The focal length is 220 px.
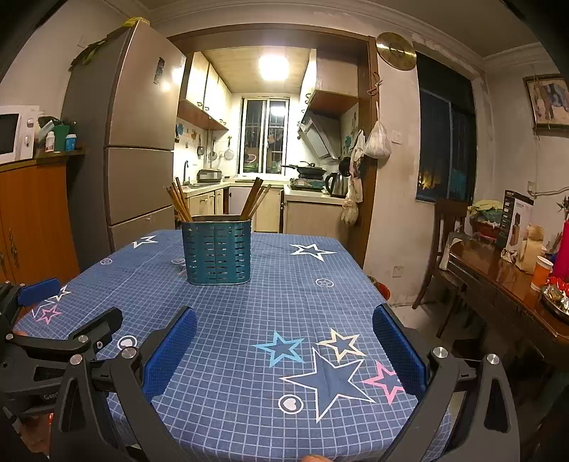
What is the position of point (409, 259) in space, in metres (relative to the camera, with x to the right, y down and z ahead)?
(0.989, 0.133, 1.513)

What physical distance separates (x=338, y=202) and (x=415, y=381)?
168.0cm

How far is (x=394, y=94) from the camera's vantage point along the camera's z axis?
1133mm

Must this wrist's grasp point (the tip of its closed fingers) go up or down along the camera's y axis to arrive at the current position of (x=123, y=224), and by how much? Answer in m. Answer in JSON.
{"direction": "up", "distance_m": 0.119}

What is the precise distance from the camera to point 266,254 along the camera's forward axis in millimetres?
648

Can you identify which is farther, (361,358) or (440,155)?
(440,155)

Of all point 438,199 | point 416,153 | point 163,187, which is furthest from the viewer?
point 438,199

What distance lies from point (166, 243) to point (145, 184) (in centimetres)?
49.4

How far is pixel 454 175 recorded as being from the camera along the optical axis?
1.415 m

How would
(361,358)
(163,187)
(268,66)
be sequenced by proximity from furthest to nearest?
(268,66)
(163,187)
(361,358)

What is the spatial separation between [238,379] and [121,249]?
2.099ft

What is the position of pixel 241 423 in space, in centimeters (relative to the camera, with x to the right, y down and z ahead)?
(-4.4, 19.0, 16.8)

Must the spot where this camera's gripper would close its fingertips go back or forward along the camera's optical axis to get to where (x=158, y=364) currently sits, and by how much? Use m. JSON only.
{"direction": "back", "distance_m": 0.061}

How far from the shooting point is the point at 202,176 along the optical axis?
299.2cm

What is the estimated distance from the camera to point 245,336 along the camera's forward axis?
31.1cm

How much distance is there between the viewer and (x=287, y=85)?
262.9 centimetres

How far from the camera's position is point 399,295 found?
5.282ft

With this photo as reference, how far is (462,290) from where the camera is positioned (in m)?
0.752

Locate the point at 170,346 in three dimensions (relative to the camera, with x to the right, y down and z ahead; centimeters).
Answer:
(-5.1, 4.7, 8.1)

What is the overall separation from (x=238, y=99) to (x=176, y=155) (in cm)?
157.7

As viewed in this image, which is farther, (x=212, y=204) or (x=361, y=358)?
(x=212, y=204)

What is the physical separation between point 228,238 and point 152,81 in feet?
3.462

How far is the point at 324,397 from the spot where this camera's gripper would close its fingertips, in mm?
172

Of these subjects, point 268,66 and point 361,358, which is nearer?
point 361,358

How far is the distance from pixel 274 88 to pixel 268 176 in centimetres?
147.7

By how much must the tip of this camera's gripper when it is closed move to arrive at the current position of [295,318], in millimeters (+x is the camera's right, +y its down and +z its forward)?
(20, 95, 234)

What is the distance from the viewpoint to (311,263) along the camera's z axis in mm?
602
